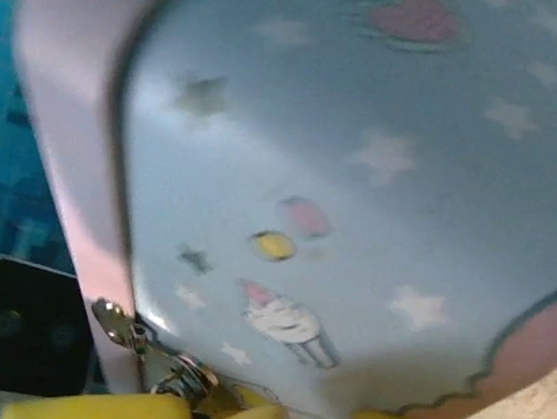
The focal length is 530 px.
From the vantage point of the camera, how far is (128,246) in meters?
0.092

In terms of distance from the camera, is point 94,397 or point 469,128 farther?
point 94,397

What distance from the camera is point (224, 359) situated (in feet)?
0.337

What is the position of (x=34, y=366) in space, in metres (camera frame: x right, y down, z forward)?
(-0.078, 0.050, 0.170)

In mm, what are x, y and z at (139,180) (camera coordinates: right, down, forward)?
(-19, -4, 72)

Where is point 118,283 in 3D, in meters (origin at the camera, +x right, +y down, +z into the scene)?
(-0.031, 0.015, 0.105)

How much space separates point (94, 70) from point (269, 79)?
0.021 metres

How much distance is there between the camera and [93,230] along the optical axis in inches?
3.68

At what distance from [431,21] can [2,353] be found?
0.161 meters

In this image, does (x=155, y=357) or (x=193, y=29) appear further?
(x=155, y=357)

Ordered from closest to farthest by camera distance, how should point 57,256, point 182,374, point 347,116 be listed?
point 347,116, point 182,374, point 57,256

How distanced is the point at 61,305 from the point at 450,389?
14.8cm

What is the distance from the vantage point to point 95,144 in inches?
2.75

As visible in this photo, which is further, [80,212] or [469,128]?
[80,212]

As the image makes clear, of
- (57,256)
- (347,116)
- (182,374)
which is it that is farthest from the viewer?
(57,256)

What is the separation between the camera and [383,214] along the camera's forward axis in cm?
5.7

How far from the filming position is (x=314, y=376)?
0.085 m

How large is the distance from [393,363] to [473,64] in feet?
0.130

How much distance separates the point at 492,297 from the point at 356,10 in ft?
0.118

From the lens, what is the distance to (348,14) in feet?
0.203

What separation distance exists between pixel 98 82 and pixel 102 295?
6.2 centimetres

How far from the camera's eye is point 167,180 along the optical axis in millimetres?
69

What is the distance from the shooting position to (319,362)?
8.2 cm
